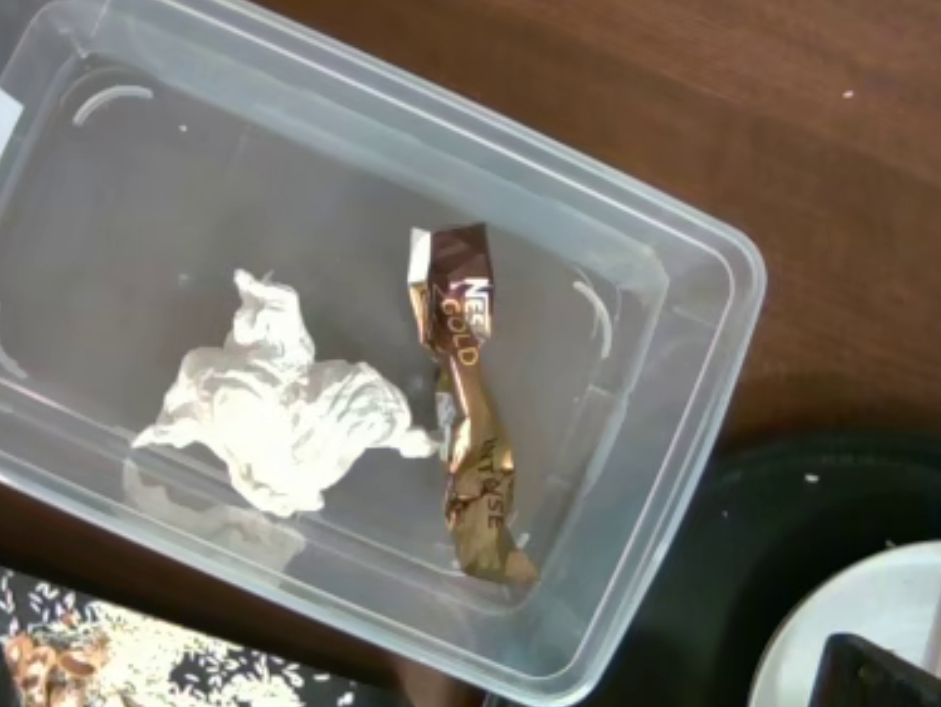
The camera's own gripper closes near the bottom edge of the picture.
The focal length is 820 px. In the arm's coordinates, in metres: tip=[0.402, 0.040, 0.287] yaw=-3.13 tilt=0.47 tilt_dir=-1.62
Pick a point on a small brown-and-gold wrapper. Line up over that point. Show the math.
Small brown-and-gold wrapper: at (451, 267)
Where the gripper would land: (399, 476)
Error right in the picture ≈ 0.020 m
Error up in the picture ≈ 0.092 m
Picture right, in the arm's axes = (cos(yaw), sin(yaw)) = (cos(-3.13), sin(-3.13)) = (-1.000, -0.012)
Picture up, in the arm's axes = (-sin(yaw), cos(yaw)) = (0.012, -1.000)
Move = error right × picture right + error up × picture up = 0.020 × (-1.000, -0.012) + 0.092 × (0.012, -1.000) = (-0.019, -0.092) m
New position = tip + move = (0.402, 0.040) + (-0.019, -0.092) = (0.383, -0.052) m
Length of the move = √((-0.019)² + (-0.092)²) = 0.094 m
Lined up before moving (within 0.02 m)? 0.094 ≥ 0.02, so no
